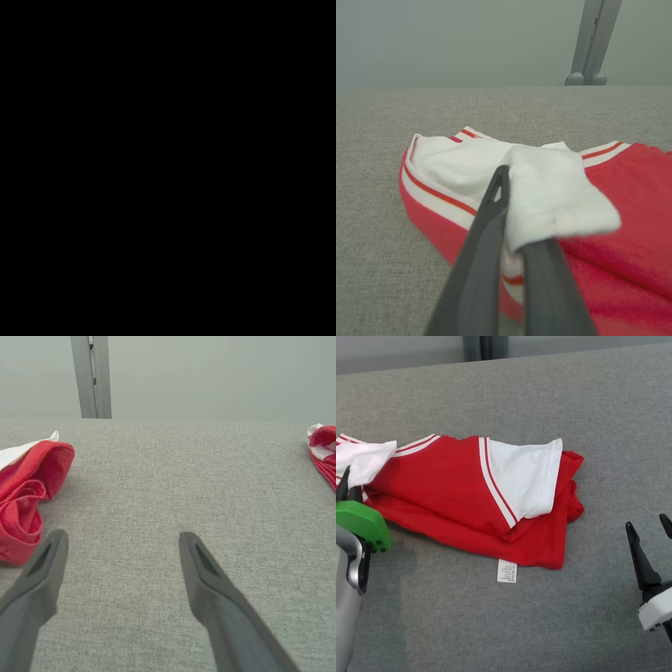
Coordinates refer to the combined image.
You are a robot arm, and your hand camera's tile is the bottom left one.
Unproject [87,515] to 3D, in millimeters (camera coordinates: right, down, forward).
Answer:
(-61, 8, 209)

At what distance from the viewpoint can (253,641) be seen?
2.72 inches

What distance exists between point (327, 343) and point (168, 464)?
1.713ft

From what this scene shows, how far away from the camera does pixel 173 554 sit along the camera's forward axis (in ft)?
0.62

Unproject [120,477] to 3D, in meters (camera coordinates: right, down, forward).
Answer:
(-0.043, -0.024, 0.251)

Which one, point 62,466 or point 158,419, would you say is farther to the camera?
point 158,419

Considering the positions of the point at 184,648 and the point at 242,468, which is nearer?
the point at 184,648

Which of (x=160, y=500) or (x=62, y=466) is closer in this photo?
(x=62, y=466)

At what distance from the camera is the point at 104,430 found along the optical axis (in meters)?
0.34

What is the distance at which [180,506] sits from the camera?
22.6 cm

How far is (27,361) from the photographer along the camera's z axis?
1.942ft

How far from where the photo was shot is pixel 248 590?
0.17 meters

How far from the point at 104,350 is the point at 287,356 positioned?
36.9 centimetres

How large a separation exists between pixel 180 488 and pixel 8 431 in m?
0.23

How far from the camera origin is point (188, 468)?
273 millimetres

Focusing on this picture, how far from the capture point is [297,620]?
0.537 ft

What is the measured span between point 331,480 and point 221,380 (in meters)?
0.44

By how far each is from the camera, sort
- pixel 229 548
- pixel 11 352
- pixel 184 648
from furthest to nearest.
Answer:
pixel 11 352
pixel 229 548
pixel 184 648

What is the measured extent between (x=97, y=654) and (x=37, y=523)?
0.10 m

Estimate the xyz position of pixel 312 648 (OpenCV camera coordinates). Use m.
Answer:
(0.072, 0.073, 0.153)

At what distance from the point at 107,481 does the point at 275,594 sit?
0.502ft

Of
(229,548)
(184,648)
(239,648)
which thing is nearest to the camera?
(239,648)

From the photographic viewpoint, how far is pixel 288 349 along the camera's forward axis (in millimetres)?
608
